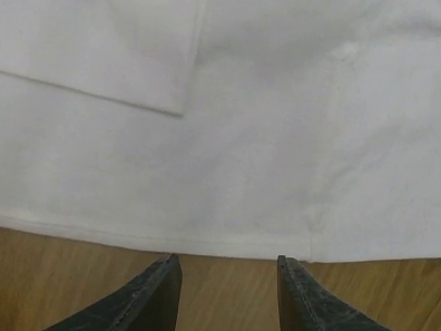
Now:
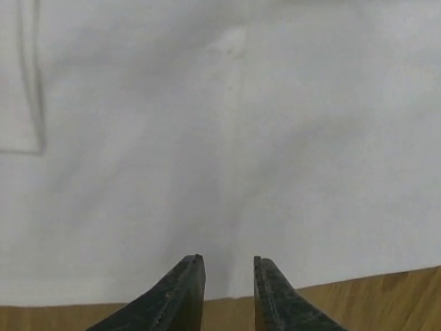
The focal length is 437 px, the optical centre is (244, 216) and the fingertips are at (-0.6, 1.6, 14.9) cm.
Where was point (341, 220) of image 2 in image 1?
[400, 207]
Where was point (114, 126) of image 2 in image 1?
[243, 104]
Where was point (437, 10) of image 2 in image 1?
out of view
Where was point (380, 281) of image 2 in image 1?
[421, 264]
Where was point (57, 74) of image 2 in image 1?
[210, 55]
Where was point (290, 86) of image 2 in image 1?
[380, 94]
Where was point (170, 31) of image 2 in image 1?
[304, 37]
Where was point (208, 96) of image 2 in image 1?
[320, 92]
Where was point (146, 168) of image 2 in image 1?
[259, 142]
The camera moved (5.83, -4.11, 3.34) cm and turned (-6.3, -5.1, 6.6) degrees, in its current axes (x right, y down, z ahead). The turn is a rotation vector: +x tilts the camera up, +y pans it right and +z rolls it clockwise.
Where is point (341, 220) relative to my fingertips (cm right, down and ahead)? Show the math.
In image 1: (400, 207)
Lens distortion: small
Without the rotation = (400, 207) rotated by (6.3, 5.1, -6.6) degrees = (442, 136)
Parallax in x = 442 − 341 = 101 px
Pixels from centre = 442 − 244 = 198 px
Depth = (focal length × move right − pixels from centre × move ahead) / parallax = (437 × 5.83 − 198 × 3.34) / 101 = (2547.71 − 661.32) / 101 = 1886.39 / 101 = 18.7 cm
Right of the camera = (x − centre x) × depth / focal length = (341 − 244) × 18.7 / 437 = 4.2 cm
Down from the camera = (y − centre y) × depth / focal length = (220 − 216) × 18.7 / 437 = 0.2 cm
Offset = (right, down, depth) − fingertips = (4.2, 0.2, 18.7) − (-0.6, 1.6, 14.9) = (4.8, -1.4, 3.8) cm
Would closing now pinch that exact spot? no
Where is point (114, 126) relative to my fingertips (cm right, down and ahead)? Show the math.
In image 1: (243, 104)
Lens distortion: small
Without the rotation = (243, 104) rotated by (6.3, 5.1, -6.6) degrees = (266, 49)
Parallax in x = 266 − 114 = 152 px
Pixels from centre = 266 − 244 = 22 px
Depth = (focal length × move right − pixels from centre × move ahead) / parallax = (437 × 5.83 − 22 × 3.34) / 152 = (2547.71 − 73.48) / 152 = 2474.23 / 152 = 16.3 cm
Right of the camera = (x − centre x) × depth / focal length = (114 − 244) × 16.3 / 437 = -4.8 cm
Down from the camera = (y − centre y) × depth / focal length = (126 − 216) × 16.3 / 437 = -3.4 cm
Offset = (right, down, depth) − fingertips = (-4.8, -3.4, 16.3) − (-0.6, 1.6, 14.9) = (-4.2, -5.0, 1.4) cm
Would closing now pinch that exact spot? no
